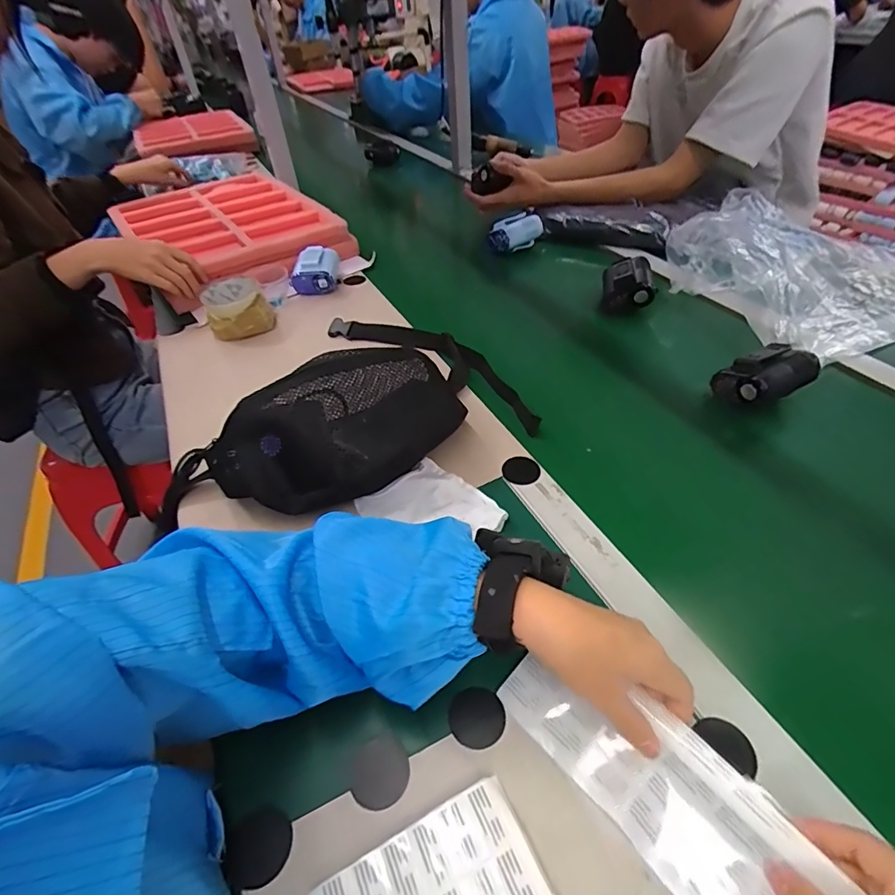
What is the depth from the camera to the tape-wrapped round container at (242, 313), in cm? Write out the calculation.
Edge pixels: (207, 323), (269, 301)
Physical size parallel to the image plane ≈ 9.3 cm
Apparent size = √((269 − 207)² + (323 − 301)²) = 66 px
Focal length ≈ 480 px
Distance from the camera = focal length × physical size / apparent size = 480 × 9.3 / 66 = 67.6 cm
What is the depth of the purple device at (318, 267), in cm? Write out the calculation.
Edge pixels: (291, 274), (340, 273)
Physical size parallel to the image plane ≈ 8.1 cm
Apparent size = √((340 − 291)² + (274 − 273)²) = 49 px
Distance from the camera = focal length × physical size / apparent size = 480 × 8.1 / 49 = 79.3 cm
